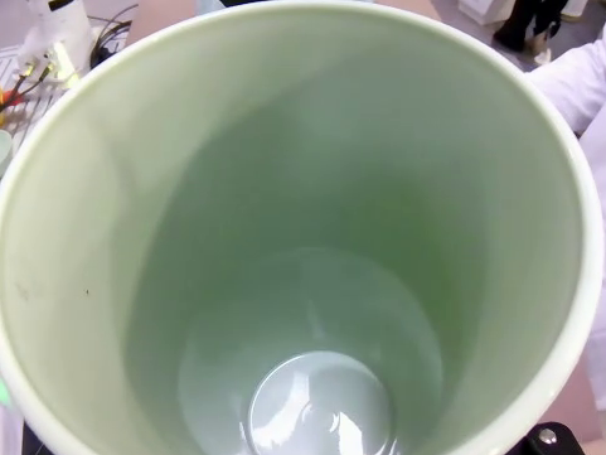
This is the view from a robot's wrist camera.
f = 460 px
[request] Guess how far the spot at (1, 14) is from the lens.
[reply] 235.1 centimeters.
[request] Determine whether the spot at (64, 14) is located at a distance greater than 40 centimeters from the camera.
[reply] Yes.
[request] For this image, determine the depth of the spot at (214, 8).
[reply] 74.6 centimeters.
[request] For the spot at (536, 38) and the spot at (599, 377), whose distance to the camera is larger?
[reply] The spot at (536, 38).
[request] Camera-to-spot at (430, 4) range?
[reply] 83.6 centimeters.
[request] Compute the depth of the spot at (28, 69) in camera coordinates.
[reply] 80.3 centimeters.
